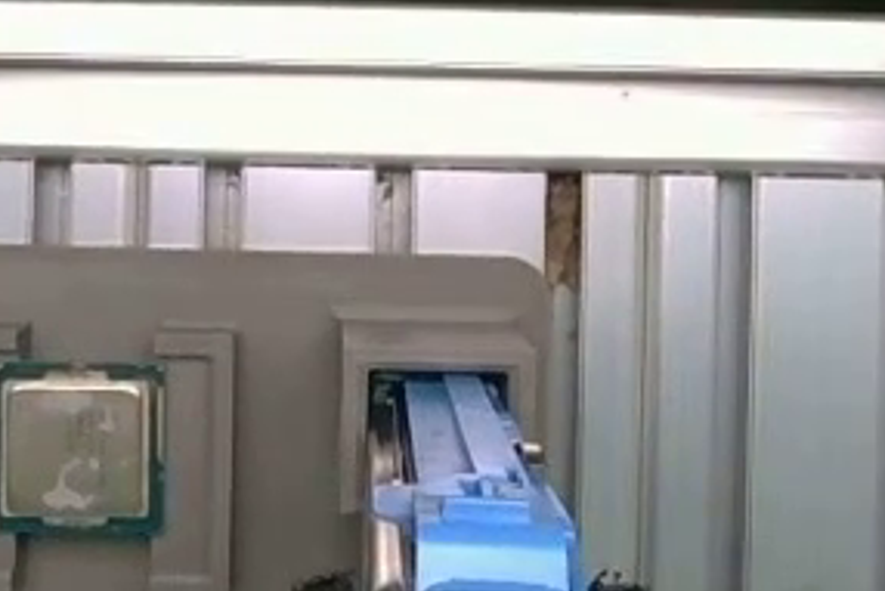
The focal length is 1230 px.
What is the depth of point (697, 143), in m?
0.288
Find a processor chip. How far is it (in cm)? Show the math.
Pixel: (78, 422)
Edges: (80, 366), (80, 530)
Span in pixels = 530 - 366 = 164 px
Actual span ≈ 3.6 cm
Depth = focal length × actual span / span in pixels = 1230 × 3.6 / 164 = 27.0 cm
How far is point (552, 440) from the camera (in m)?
0.286
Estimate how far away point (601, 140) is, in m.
0.287
